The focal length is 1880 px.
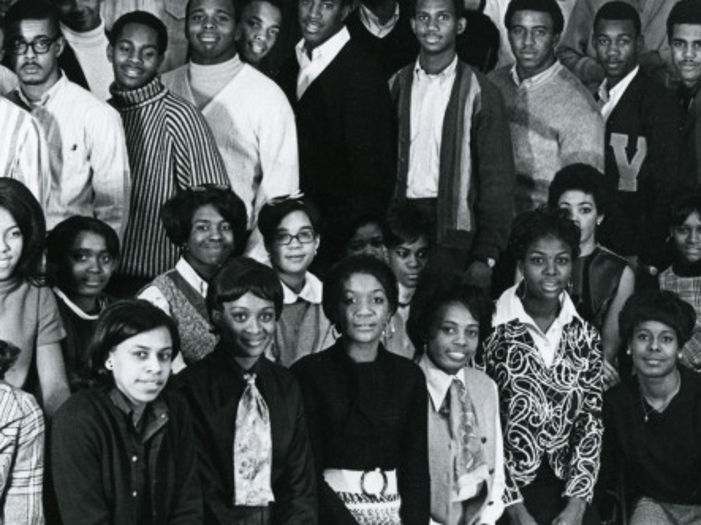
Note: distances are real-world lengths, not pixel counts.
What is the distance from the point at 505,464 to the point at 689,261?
90 centimetres

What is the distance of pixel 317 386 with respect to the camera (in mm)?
5063

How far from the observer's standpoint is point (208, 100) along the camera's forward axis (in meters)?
6.00

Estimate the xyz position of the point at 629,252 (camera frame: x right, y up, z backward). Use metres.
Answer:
(0.92, 0.03, -6.20)

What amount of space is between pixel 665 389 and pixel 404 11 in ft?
7.83

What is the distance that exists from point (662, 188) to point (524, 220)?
0.81 m

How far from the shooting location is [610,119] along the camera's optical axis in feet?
21.0

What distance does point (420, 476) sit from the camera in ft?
16.7

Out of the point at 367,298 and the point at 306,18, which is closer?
the point at 367,298

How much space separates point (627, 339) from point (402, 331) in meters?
0.67

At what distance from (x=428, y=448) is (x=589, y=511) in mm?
674

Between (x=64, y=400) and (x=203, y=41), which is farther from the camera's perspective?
(x=203, y=41)

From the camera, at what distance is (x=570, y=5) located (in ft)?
23.8

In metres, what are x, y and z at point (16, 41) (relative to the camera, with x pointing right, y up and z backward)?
(-0.95, 0.63, -5.50)

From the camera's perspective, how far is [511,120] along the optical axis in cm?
631

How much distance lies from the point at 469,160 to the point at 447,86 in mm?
273

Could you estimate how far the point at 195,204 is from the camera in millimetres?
5258

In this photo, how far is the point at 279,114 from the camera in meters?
5.95

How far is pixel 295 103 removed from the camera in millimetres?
6351

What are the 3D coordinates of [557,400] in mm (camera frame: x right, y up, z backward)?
(606, -406, -5489)

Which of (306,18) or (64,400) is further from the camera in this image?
(306,18)
